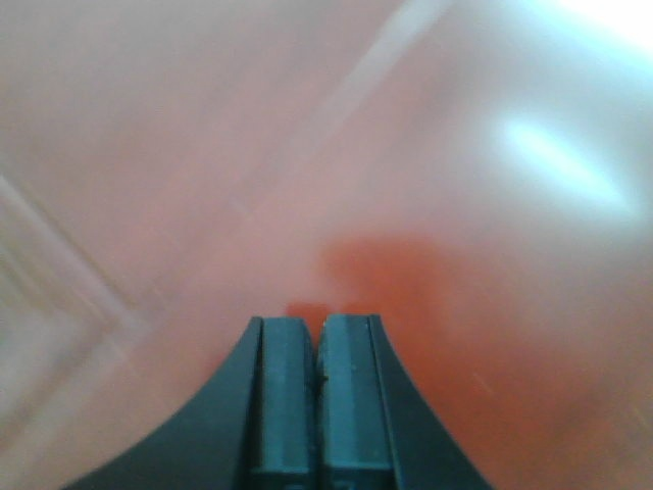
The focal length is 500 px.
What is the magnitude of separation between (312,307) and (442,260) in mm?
43

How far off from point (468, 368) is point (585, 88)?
9.3 centimetres

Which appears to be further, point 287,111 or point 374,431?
point 287,111

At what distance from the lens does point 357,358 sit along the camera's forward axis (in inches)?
3.78

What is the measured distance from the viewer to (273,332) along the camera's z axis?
105 millimetres

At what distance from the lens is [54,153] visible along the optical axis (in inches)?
6.83

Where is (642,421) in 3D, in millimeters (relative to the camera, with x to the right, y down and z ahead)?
(94, 57, 145)

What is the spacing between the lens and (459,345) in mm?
153

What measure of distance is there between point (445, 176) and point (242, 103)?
71mm

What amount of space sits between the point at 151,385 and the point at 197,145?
0.258 ft

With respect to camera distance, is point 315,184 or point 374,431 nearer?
point 374,431

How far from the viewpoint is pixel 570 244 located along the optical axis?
15.3 centimetres

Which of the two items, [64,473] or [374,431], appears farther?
[64,473]

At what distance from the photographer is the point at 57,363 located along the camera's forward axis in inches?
6.38

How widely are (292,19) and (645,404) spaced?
0.161m

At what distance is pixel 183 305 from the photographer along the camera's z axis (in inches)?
6.40

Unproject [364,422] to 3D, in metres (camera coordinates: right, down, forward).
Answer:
(0.008, 0.031, 0.079)

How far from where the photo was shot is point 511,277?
0.154m

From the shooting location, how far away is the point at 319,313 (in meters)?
0.159

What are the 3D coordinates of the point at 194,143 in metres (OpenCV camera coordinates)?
(-0.040, -0.027, 0.170)

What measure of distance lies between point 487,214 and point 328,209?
0.162 ft
